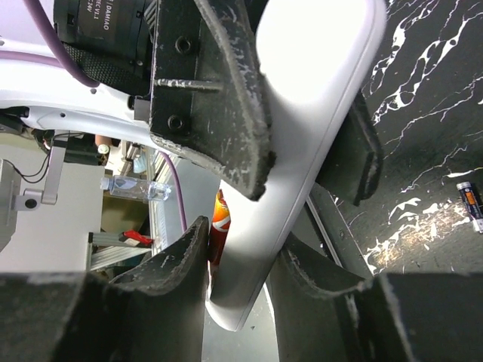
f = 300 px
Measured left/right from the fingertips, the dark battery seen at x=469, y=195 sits 19 centimeters to the right.
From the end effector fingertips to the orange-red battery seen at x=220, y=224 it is 3 centimeters.
